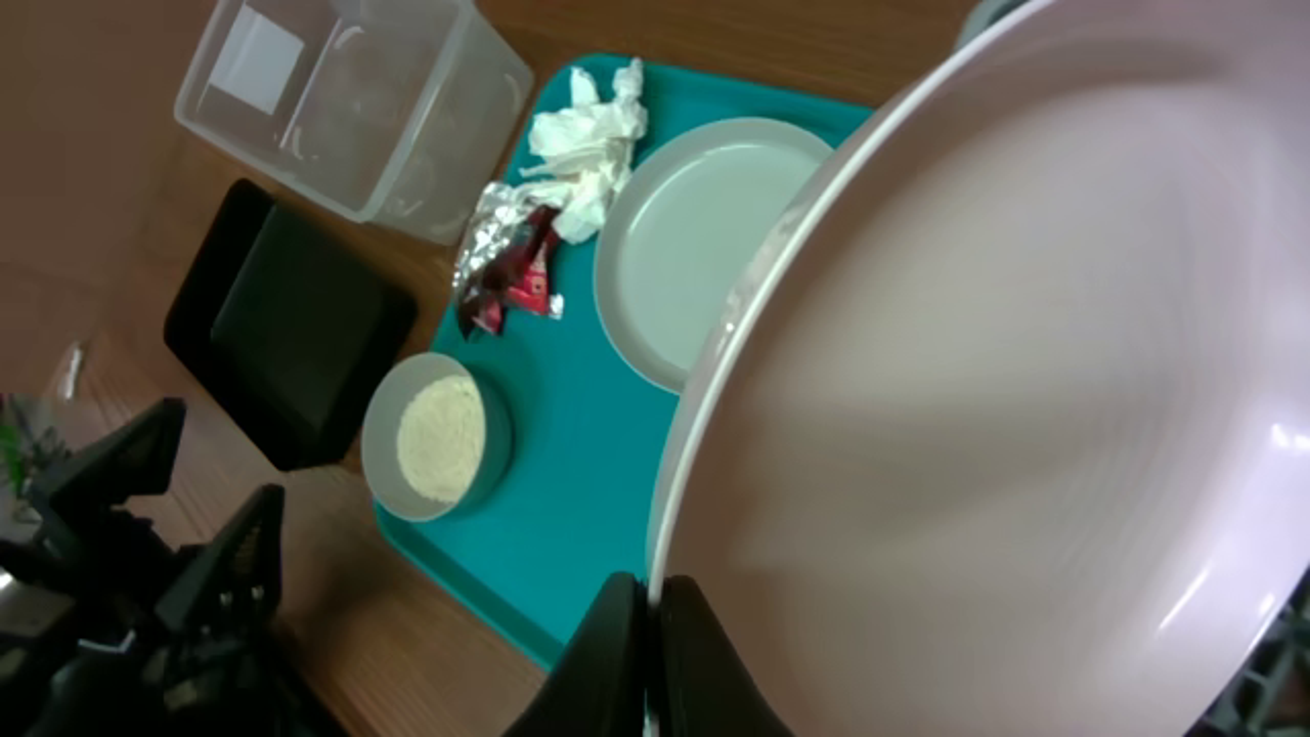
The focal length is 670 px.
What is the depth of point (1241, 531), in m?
0.162
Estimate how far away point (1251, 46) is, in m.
0.119
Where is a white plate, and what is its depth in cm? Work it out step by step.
Position in the image: (703, 201)
Edges: (614, 347), (759, 120)
Span in the image = sqrt((759 - 614)^2 + (347 - 120)^2) = 269 px
Real span: about 17.6 cm
Distance from the camera = focal length * real span / span in the image = 670 * 17.6 / 269 = 43.8 cm
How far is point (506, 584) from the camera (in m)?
0.481
